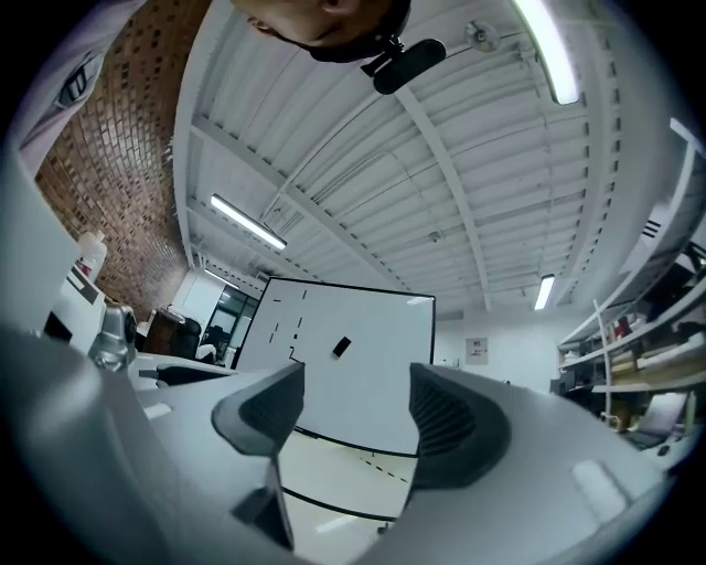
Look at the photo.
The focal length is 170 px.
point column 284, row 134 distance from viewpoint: 126.2 centimeters.
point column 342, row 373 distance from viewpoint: 83.1 centimeters.
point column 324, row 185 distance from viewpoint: 177.1 centimeters.
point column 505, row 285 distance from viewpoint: 252.0 centimeters.
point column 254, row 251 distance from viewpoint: 291.3 centimeters.
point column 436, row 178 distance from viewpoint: 140.9 centimeters.
